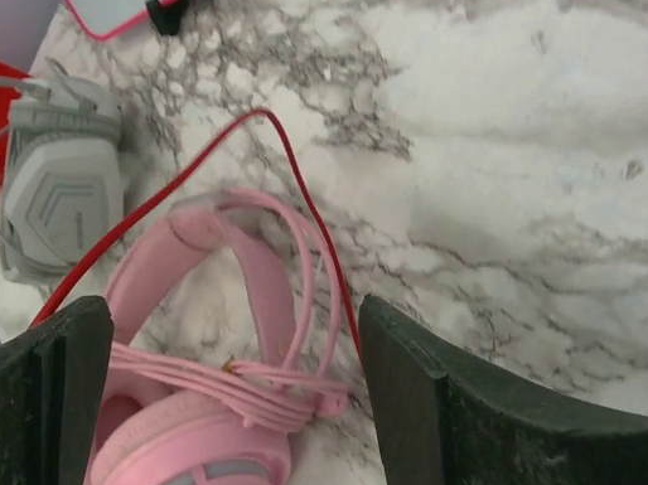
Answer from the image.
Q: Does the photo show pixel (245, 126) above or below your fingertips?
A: above
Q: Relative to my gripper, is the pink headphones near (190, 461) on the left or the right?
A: left
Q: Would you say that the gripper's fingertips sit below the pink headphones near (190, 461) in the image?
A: no
